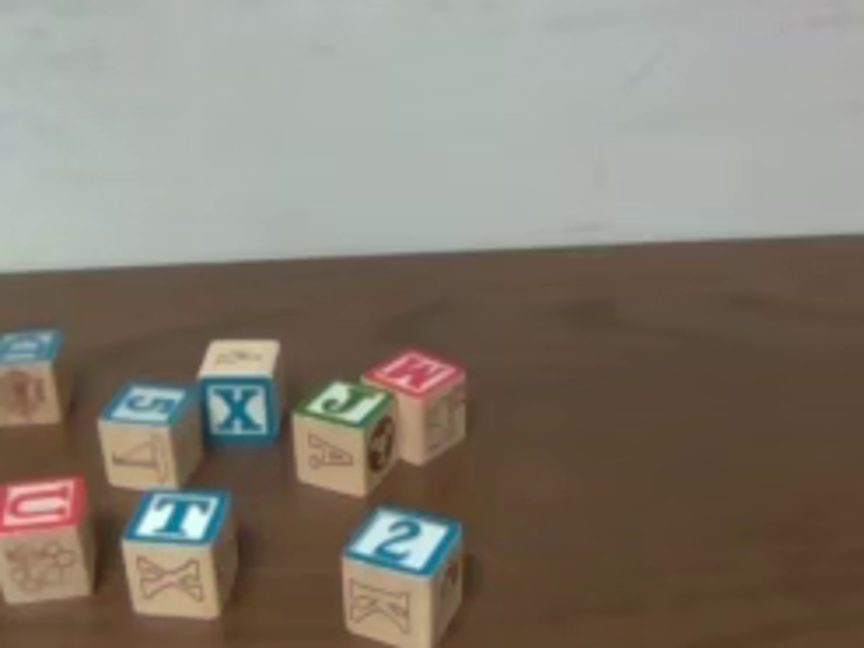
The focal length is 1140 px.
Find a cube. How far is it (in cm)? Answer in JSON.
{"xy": [407, 548], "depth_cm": 34.6}
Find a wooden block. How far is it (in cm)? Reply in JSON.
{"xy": [43, 516], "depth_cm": 37.7}
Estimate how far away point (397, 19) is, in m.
0.56
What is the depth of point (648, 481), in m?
0.42
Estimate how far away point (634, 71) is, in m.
0.57
